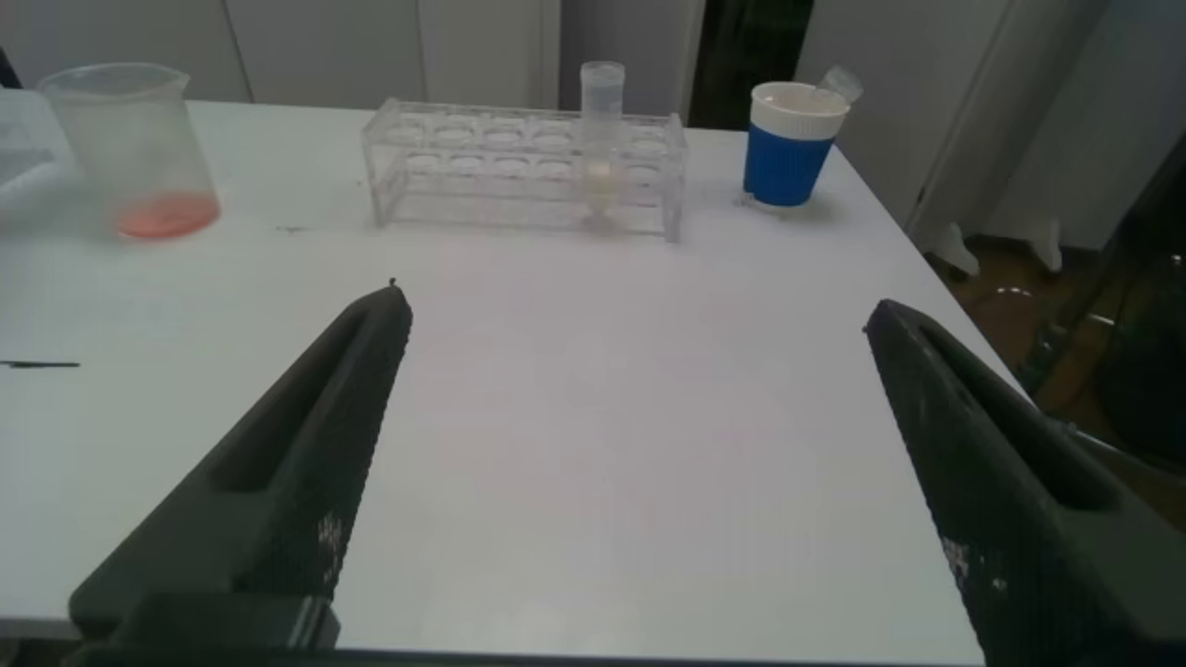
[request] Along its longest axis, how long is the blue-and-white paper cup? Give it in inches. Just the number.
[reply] 3.9
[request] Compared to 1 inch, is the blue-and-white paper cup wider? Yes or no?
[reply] Yes.
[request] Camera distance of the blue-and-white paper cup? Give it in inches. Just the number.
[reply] 18.1
